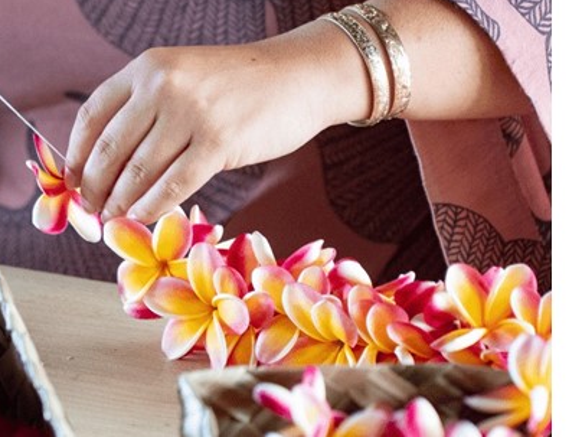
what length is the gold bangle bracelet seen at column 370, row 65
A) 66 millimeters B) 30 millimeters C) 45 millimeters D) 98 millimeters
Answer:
A
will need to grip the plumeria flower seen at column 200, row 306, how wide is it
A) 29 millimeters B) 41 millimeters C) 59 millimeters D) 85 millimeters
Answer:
C
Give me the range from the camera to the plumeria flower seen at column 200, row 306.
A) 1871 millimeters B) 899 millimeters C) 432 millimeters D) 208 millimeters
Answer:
B
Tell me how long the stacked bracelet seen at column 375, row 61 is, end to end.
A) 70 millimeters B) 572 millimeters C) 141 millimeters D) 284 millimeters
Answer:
A
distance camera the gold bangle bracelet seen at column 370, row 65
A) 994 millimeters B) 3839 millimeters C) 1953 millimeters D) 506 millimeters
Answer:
A
